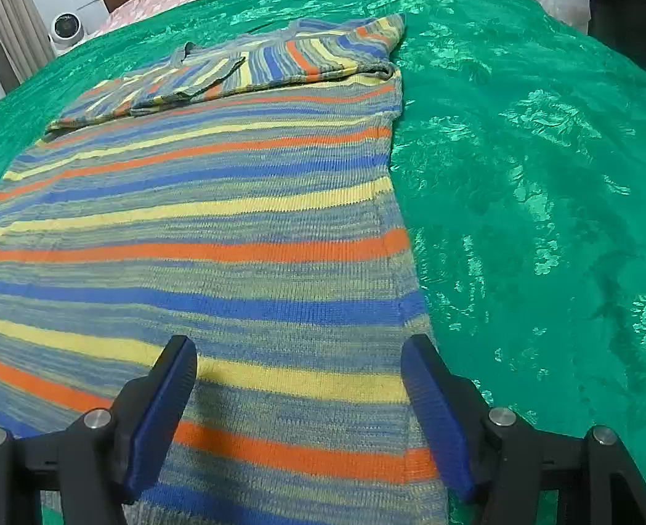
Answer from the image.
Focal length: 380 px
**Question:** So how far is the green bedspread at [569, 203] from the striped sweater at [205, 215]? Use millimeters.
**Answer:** 177

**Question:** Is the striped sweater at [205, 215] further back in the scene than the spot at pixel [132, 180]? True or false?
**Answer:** False

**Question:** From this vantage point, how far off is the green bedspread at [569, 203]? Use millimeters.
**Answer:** 150

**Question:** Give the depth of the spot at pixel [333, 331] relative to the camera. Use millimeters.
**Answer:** 129

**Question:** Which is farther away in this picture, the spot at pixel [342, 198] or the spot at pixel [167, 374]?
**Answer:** spot at pixel [342, 198]

